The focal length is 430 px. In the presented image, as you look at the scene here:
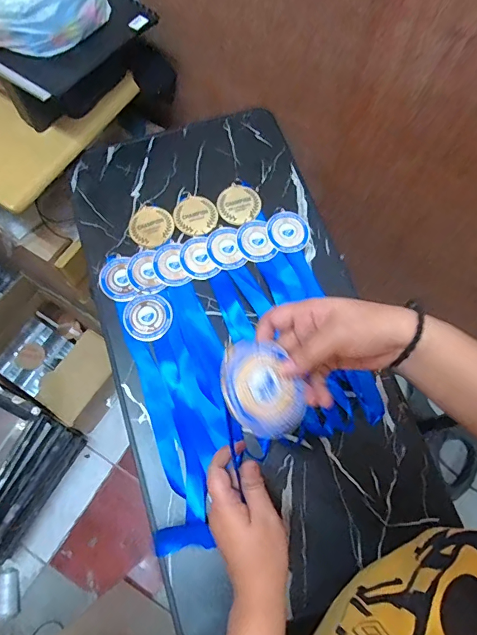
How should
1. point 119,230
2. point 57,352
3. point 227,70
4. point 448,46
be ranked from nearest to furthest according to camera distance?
1. point 448,46
2. point 119,230
3. point 227,70
4. point 57,352

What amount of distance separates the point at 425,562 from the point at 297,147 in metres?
0.780

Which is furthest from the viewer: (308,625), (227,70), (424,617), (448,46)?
(227,70)

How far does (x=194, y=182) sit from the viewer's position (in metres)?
0.753

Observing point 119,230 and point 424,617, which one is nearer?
point 424,617

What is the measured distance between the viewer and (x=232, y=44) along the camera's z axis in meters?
0.760

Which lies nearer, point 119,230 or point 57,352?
point 119,230

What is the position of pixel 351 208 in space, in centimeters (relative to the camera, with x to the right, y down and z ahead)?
(24.7, -23.9, 94.9)

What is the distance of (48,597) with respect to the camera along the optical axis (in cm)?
115.6

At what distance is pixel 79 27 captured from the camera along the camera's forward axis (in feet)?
2.078

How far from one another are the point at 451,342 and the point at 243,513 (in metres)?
0.230

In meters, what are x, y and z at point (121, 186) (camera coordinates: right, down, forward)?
(-0.204, -0.229, 0.754)

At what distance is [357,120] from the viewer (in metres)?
0.764

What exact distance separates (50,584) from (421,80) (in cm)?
142.3

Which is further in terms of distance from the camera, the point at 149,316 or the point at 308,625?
the point at 149,316

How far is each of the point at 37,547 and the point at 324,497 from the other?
991 mm

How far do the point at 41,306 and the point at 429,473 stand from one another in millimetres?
1095

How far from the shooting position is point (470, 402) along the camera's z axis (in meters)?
0.366

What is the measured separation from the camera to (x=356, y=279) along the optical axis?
1.105 m

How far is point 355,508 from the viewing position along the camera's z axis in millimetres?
591

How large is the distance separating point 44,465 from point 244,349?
0.949 meters

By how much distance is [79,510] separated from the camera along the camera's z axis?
1.256 meters

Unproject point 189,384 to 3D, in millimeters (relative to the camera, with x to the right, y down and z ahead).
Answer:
(-71, 98, 627)
